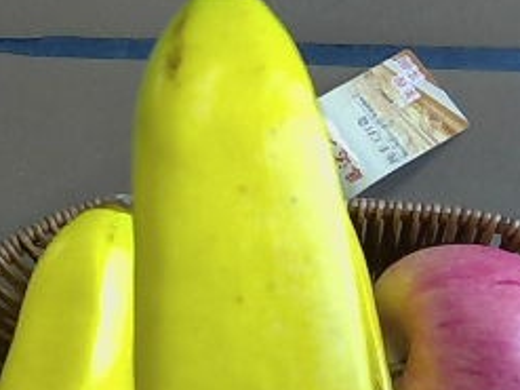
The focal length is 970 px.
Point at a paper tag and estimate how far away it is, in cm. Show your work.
Location: (390, 114)
Edges: (358, 76), (409, 161)
Span in pixels = √((409 - 358)² + (161 - 76)²) = 99 px
Actual span ≈ 4.2 cm
Distance from the camera = focal length · actual span / span in pixels = 970 · 4.2 / 99 = 41.2 cm
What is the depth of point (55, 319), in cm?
29.7
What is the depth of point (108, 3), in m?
0.439
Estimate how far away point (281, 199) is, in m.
0.116
